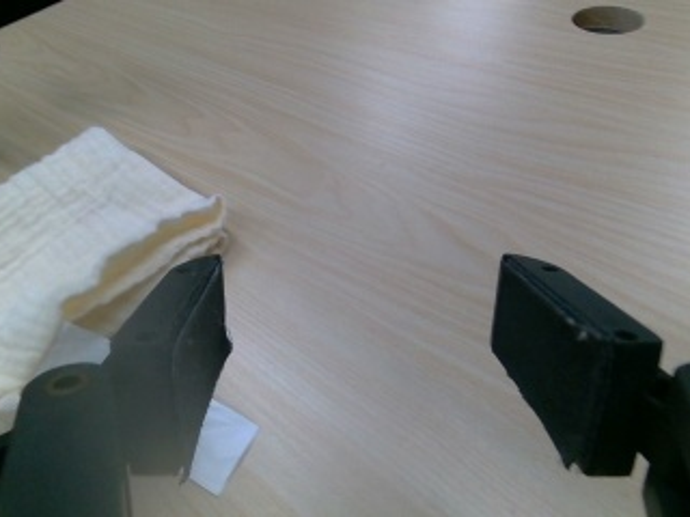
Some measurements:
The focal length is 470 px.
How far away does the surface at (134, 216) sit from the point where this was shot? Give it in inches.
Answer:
9.5 inches
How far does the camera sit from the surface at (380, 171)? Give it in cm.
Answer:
27.5 centimetres
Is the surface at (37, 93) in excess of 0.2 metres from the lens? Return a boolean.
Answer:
True
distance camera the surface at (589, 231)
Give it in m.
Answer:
0.233 metres
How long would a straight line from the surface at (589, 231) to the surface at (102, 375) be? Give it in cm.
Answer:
22.9 centimetres
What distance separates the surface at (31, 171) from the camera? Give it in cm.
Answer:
25.5 centimetres
